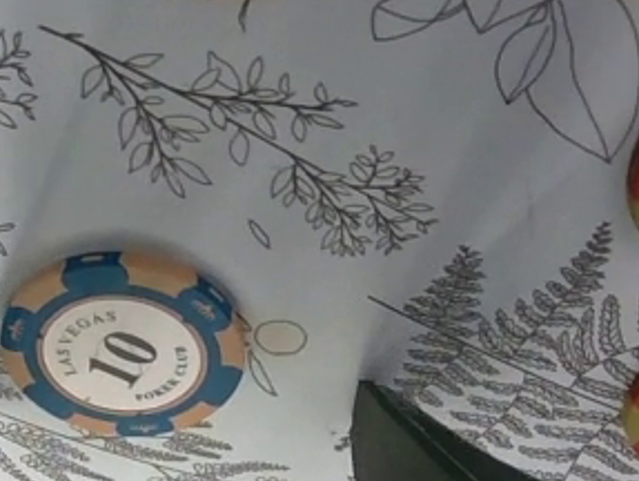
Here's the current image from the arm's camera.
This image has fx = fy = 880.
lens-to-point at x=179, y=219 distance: 126mm
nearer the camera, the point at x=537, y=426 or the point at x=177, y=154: The point at x=177, y=154
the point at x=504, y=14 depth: 111mm
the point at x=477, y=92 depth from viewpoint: 117mm
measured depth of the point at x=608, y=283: 140mm
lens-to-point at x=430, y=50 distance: 113mm
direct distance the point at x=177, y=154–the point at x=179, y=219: 11mm
